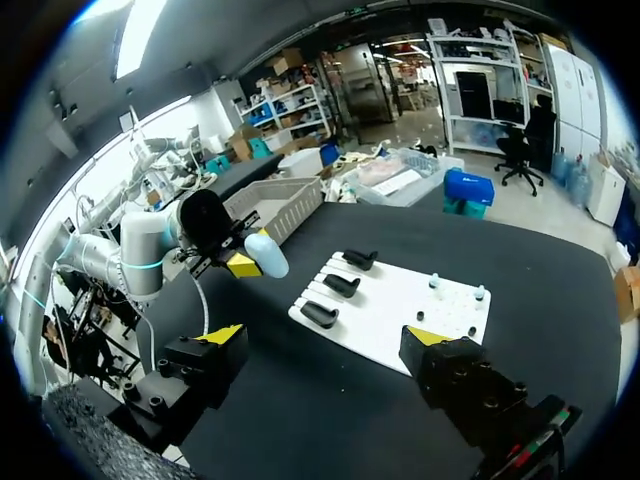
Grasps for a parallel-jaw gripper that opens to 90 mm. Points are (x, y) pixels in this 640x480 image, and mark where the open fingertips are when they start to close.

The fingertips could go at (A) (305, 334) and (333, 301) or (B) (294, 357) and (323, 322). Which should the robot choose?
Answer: A

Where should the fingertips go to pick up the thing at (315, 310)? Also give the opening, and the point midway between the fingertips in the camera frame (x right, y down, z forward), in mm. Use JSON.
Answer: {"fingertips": [[313, 332], [332, 306]], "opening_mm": 50, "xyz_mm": [-2, 103, 306]}

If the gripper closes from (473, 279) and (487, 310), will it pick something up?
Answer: Yes

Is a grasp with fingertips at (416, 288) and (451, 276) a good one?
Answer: Yes

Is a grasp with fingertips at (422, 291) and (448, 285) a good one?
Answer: No

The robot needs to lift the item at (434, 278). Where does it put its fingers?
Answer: [[424, 276], [444, 288]]

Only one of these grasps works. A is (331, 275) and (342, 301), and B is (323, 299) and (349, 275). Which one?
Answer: B

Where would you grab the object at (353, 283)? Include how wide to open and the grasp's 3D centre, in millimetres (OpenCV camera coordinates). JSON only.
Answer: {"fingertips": [[336, 308], [351, 275]], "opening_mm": 66, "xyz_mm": [32, 64, 335]}

